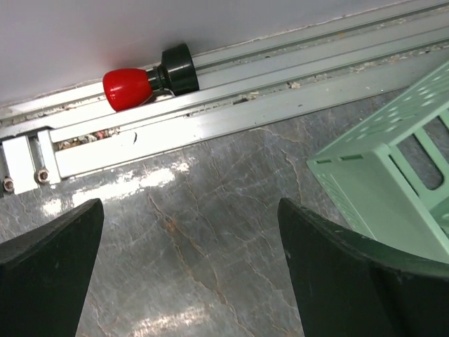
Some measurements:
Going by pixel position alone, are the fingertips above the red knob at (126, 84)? Nope
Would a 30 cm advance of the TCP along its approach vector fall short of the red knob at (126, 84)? Nope
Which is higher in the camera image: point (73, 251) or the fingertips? The fingertips
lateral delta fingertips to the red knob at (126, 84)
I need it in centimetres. left 5.2
